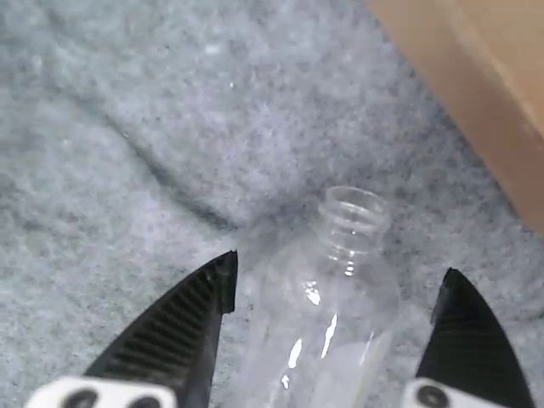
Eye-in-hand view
<question>How far does the spot at pixel 428,376 lie from the point of view of this shot?
Options: 1.9in | 3.1in</question>
<answer>3.1in</answer>
<question>Distance of the spot at pixel 42,172 from the lens?
Options: 11.0in | 5.1in</question>
<answer>5.1in</answer>
<question>Does the spot at pixel 308,90 appear closer to the camera than the spot at pixel 263,243 in this picture?
Options: Yes | No</question>
<answer>Yes</answer>
<question>i need the depth for the spot at pixel 121,137
Options: 9.8in | 4.9in | 3.4in | 6.9in</question>
<answer>4.9in</answer>
